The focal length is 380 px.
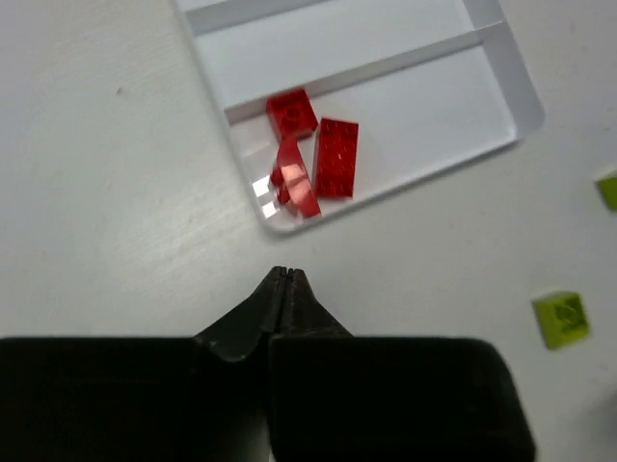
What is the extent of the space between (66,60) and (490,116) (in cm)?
36.9

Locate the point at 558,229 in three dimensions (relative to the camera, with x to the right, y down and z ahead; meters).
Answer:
(0.246, -0.005, 0.358)

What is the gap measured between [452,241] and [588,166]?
16.9 cm

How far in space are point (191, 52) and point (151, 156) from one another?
0.09 meters

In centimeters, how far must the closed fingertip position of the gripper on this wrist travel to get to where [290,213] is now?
16.7

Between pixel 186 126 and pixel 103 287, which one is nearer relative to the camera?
pixel 103 287

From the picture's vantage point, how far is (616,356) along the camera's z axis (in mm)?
356

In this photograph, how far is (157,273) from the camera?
293 millimetres

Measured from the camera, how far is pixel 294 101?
0.30 metres

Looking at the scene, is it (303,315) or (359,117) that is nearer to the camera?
(303,315)

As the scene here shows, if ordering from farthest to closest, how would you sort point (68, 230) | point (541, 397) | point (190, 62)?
point (541, 397) → point (190, 62) → point (68, 230)

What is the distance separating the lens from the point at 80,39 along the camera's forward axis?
0.30m

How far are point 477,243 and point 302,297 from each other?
11.16 inches

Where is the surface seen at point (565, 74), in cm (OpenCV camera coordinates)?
(26.4, -16.0, 37.4)

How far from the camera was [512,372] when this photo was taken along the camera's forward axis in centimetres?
33.7

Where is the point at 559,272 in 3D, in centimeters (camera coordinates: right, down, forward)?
(24.4, 3.6, 35.4)

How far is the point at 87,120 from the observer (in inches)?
11.57

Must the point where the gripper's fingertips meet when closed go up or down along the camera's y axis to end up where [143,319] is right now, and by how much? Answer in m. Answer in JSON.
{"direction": "down", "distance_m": 0.048}

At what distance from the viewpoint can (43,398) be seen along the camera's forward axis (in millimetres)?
30

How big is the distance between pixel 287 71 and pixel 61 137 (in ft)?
0.62

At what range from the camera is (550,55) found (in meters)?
0.37

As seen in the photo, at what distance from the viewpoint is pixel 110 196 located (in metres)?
0.29

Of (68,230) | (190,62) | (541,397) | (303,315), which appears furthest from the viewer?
(541,397)

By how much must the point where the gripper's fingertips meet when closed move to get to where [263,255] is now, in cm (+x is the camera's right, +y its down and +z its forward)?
(-2.5, 0.0, 15.9)

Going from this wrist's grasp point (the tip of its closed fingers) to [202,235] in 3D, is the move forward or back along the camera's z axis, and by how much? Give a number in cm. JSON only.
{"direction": "forward", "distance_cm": 15.2}

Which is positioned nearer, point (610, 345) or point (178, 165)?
point (178, 165)

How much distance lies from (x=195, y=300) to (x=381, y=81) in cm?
24.8
